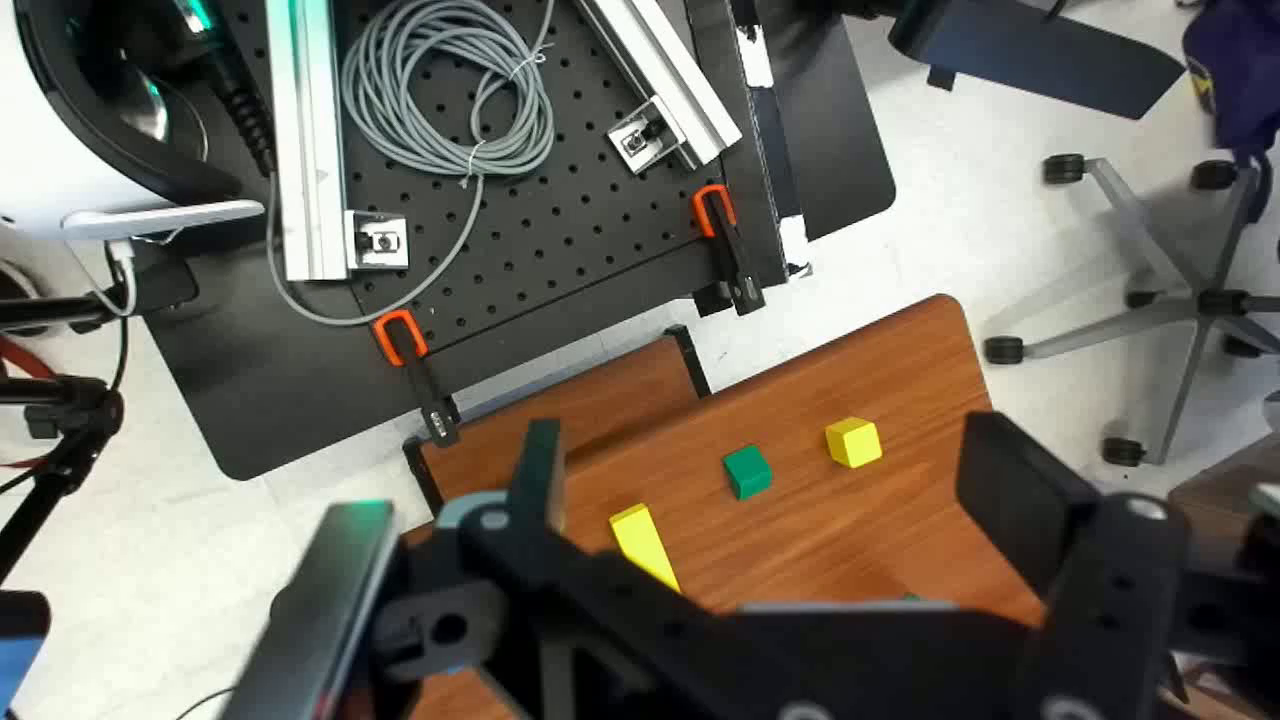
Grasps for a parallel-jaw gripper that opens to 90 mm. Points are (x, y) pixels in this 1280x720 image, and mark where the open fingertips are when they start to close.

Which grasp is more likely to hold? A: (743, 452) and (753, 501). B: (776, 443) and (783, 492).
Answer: A

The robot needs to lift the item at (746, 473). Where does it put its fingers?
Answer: [[720, 487], [778, 465]]

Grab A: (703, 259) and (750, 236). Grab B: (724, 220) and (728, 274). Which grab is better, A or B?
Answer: A

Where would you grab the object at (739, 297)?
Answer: [[700, 259], [753, 238]]

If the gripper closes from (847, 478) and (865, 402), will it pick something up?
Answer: Yes

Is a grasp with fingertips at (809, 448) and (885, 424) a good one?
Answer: Yes

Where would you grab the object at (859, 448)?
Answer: [[840, 397], [855, 480]]

